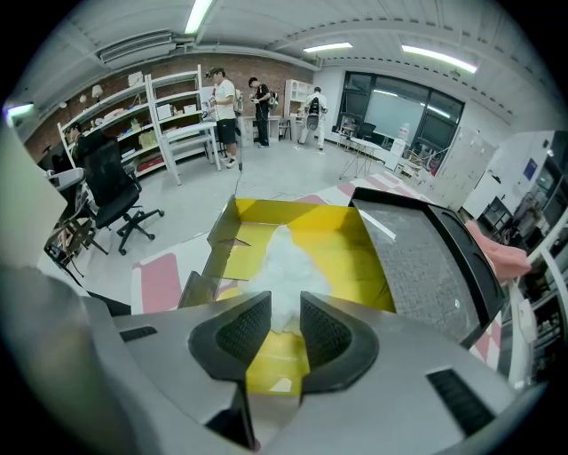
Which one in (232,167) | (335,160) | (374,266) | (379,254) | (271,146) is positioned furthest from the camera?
(271,146)

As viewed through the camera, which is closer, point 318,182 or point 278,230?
point 278,230

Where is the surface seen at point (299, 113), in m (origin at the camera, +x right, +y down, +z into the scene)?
(0.443, -3.913, 3.826)

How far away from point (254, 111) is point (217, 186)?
2.993m

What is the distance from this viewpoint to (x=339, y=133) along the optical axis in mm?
3598

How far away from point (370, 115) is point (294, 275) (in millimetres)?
4974

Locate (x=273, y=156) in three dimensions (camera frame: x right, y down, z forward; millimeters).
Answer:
(-276, -1482, 2664)

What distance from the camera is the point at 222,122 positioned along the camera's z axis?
1.661 metres

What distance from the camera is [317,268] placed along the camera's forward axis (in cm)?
16.6

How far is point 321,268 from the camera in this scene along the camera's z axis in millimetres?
170

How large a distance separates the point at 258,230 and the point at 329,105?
5.453 m

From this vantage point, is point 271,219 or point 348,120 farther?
point 348,120

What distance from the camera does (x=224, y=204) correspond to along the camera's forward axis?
1.470 m

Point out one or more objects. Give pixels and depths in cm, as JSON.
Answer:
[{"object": "yellow box", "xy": [356, 253], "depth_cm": 18.4}]

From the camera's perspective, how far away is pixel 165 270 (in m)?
0.147

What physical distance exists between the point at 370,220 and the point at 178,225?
165.9 centimetres

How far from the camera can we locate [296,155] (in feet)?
9.196

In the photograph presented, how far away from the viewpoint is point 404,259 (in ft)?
0.361
